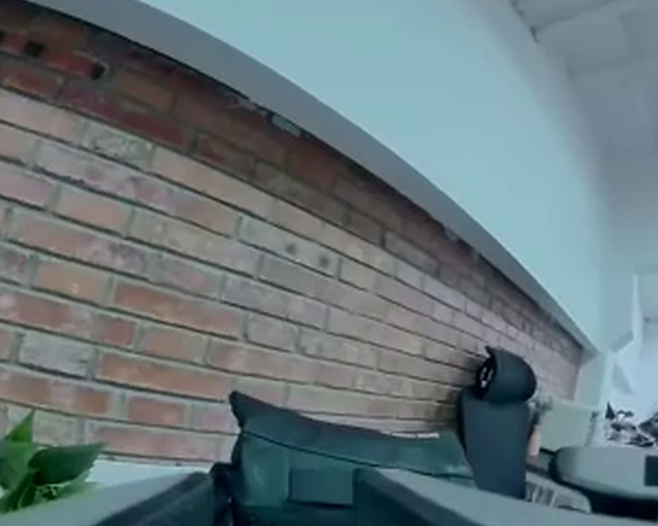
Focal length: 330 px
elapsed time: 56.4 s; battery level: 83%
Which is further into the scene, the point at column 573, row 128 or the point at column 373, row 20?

The more distant is the point at column 573, row 128.

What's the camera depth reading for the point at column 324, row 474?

The camera is 11.1 inches from the point at column 324, row 474.

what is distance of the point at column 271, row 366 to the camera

Depth: 24.0 inches.

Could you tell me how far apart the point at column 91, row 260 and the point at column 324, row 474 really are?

Looks like 17.6 inches.

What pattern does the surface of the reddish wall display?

Rows of staggered bricks

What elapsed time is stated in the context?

56.4 s

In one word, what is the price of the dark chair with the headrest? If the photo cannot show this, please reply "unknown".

Unknown

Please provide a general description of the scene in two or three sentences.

The photo shows an indoor space, viewed at a tilt, with a weathered brick wall beneath a broad pale upper section. Dark seating stands in front of the wall, including a piece with a rounded headrest. Green leaves are visible in the lower left corner.

